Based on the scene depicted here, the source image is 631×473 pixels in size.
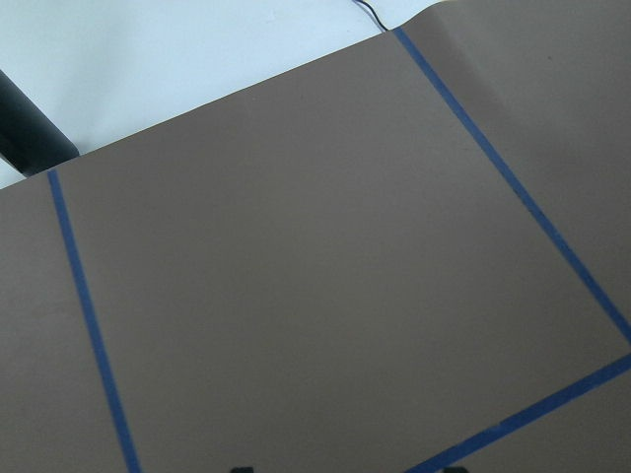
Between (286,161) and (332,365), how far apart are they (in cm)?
18.9

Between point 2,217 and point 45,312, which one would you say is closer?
point 45,312

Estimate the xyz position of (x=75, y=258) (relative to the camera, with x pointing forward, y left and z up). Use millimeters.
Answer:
(404, 212, -17)

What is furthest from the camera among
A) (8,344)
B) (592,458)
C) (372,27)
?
(372,27)

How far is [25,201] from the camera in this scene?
0.432 metres

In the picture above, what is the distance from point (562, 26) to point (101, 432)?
1.846 feet

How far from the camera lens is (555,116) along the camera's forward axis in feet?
1.386

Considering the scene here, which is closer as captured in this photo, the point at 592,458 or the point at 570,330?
the point at 592,458

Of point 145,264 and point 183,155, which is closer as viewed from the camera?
point 145,264

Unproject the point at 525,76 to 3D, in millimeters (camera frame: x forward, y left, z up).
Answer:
(442, -203, 157)

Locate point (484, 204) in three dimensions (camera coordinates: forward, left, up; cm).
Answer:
(39.5, -14.5, 3.0)

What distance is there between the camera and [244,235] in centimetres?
40.1

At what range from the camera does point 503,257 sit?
37.6cm

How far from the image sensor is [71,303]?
0.390 m

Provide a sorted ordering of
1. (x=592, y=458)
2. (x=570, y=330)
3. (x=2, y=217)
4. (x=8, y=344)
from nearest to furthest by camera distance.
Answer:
1. (x=592, y=458)
2. (x=570, y=330)
3. (x=8, y=344)
4. (x=2, y=217)

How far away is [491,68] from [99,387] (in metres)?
0.454

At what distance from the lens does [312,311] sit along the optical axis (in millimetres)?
371

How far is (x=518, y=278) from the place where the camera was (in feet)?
1.211

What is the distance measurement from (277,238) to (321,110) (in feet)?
0.454

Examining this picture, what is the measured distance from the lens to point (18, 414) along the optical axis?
14.11 inches

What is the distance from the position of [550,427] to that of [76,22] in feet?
2.287

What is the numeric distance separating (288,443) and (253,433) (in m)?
0.027

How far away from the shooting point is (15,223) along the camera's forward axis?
42.4 centimetres
